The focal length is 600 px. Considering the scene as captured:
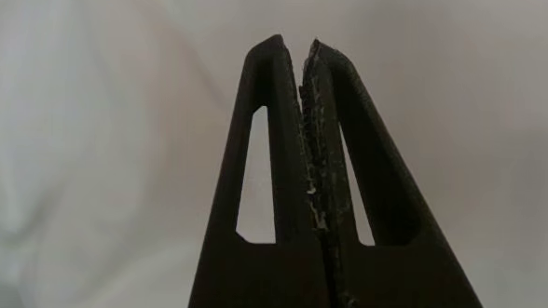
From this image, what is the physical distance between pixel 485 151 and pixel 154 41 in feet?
0.353

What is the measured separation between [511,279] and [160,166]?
0.406 ft

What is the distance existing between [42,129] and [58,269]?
49 mm

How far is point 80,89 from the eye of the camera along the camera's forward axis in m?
0.186

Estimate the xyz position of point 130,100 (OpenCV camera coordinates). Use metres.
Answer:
(-0.044, -0.016, 0.182)

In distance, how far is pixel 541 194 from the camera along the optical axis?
19.6 cm

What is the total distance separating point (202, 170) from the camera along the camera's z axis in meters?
0.190

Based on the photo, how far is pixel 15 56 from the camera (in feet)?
0.685

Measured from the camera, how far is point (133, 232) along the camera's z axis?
7.80 inches

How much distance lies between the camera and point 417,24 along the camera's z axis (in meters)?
0.177

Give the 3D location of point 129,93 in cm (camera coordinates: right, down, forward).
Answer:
(-4.4, -1.8, 18.1)

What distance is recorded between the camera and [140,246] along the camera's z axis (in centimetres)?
20.1

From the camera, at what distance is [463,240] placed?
0.669 ft

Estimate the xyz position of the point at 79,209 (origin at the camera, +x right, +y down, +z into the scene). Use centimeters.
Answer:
(-6.5, 1.9, 20.1)

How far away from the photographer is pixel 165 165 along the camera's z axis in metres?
0.189

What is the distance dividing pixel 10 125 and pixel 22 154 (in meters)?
0.012

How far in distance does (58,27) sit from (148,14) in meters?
0.040

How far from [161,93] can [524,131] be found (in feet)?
0.368
